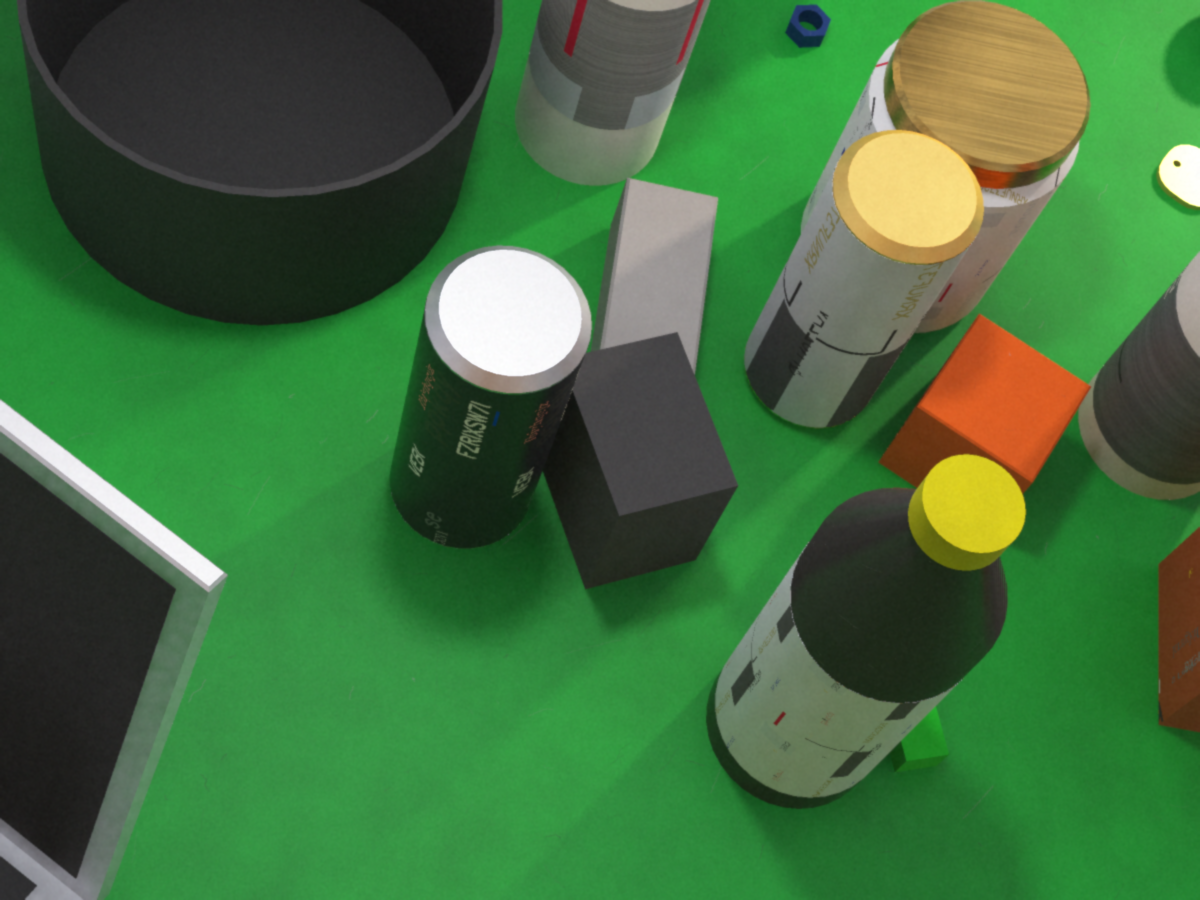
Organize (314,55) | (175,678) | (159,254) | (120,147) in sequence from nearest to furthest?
(175,678), (120,147), (159,254), (314,55)

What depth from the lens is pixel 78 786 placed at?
0.64m

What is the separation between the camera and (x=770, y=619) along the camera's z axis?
0.68 m

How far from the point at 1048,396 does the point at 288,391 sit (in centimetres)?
28.3

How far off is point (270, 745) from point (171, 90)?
0.881 feet

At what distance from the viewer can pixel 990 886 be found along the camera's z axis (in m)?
0.75

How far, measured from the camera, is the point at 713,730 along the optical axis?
29.43 inches

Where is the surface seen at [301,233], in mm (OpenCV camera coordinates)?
(-104, -75, 734)

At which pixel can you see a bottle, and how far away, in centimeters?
(866, 633), 62.0 centimeters

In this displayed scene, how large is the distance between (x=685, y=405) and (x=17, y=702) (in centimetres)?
24.6

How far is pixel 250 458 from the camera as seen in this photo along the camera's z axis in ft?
2.52

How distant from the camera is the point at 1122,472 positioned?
32.42 inches

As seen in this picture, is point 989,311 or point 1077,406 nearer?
point 1077,406

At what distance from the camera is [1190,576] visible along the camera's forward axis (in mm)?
784

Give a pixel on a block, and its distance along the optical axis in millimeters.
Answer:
(656, 267), 792 millimeters

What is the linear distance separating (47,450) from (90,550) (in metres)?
0.03

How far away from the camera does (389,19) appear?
858 mm

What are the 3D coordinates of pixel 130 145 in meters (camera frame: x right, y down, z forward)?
(-0.181, -0.117, 0.812)

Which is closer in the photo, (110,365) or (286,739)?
(286,739)
